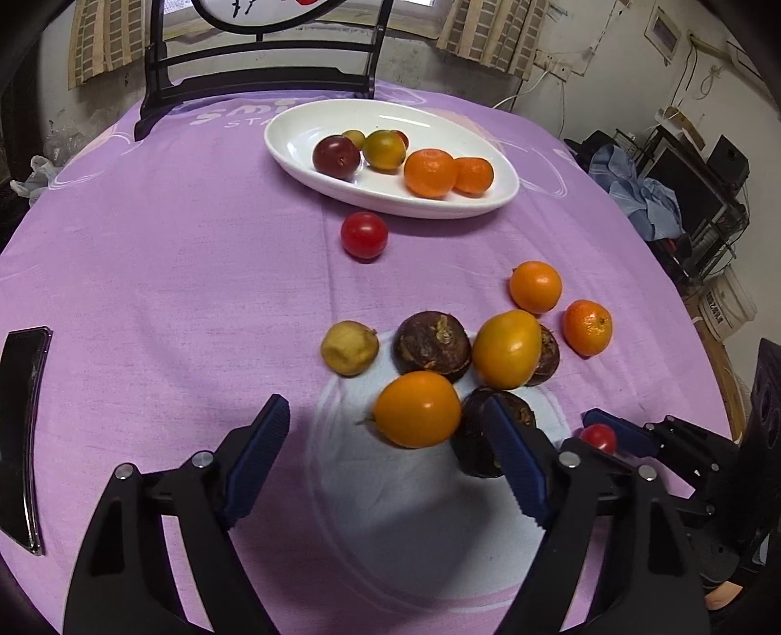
Question: With depth measured from the camera, does `depth(the lone tomato at (364, 235)) < depth(the orange fruit at (418, 410))` hold?
A. no B. yes
Answer: A

Question: Towing the lone tomato at (364, 235) and the orange fruit at (418, 410) away from the lens together, is the orange fruit at (418, 410) the trailing one?
A. yes B. no
Answer: A

